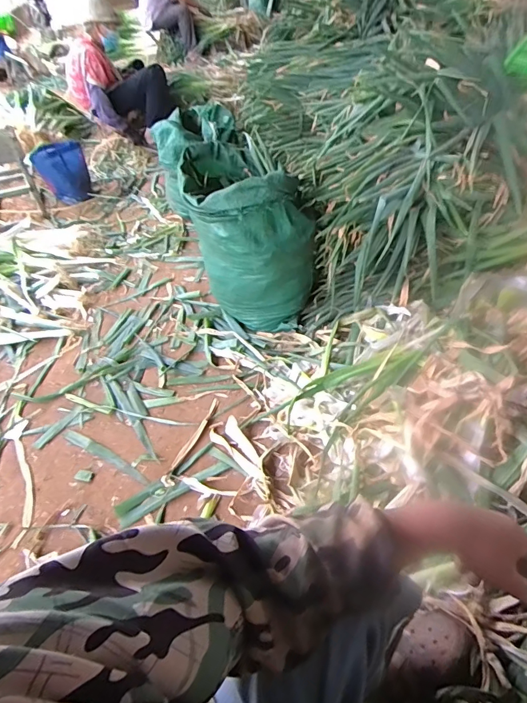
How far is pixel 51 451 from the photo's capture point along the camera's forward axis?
50.39 inches

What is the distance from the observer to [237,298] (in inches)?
55.04

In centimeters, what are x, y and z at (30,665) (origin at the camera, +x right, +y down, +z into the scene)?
(-10.9, 14.7, 19.7)

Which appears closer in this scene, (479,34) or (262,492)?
(262,492)

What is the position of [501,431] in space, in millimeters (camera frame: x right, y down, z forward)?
(478, 161, 838)

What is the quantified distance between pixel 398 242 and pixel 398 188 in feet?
0.542

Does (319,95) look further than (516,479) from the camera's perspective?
Yes

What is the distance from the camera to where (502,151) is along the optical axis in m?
1.234

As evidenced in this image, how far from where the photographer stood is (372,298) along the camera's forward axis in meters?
1.360

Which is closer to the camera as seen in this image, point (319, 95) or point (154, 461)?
point (154, 461)

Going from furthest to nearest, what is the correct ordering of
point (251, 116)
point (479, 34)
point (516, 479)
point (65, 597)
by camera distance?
point (479, 34), point (251, 116), point (516, 479), point (65, 597)

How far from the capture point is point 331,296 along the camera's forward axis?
1.383 m

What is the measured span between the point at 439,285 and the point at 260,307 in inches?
22.78

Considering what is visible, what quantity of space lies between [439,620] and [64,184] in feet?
7.866

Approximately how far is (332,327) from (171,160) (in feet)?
3.305

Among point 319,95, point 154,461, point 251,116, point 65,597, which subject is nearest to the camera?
point 65,597

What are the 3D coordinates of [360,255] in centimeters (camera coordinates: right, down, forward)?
(29.1, -28.6, 124.8)

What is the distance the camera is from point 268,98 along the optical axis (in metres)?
1.654

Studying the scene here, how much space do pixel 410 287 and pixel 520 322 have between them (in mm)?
372

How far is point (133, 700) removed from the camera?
230 mm

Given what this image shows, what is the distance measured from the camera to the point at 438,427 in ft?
2.880

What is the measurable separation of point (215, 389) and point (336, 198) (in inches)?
27.33

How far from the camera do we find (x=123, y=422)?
132.6 cm
